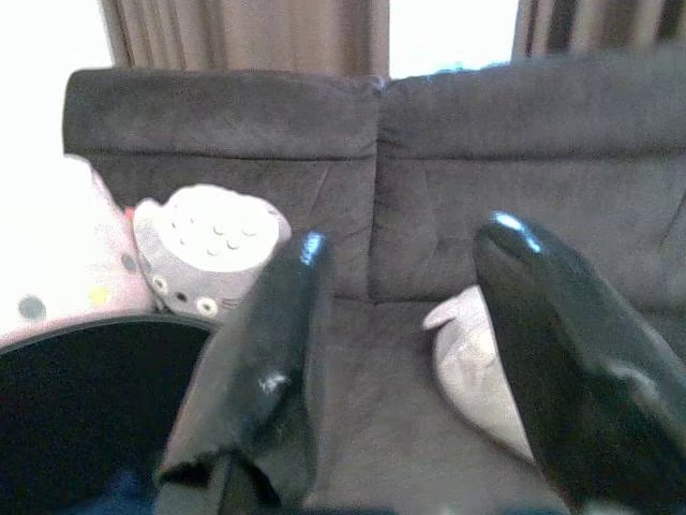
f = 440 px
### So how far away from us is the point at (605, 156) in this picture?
87.4 cm.

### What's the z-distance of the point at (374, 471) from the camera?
Estimated at 59.2 cm.

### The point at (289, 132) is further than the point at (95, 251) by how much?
Roughly 21.6 cm farther from the camera.

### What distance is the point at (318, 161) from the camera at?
Its depth is about 100.8 cm.

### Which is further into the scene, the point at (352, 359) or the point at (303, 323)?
The point at (352, 359) is the more distant one.

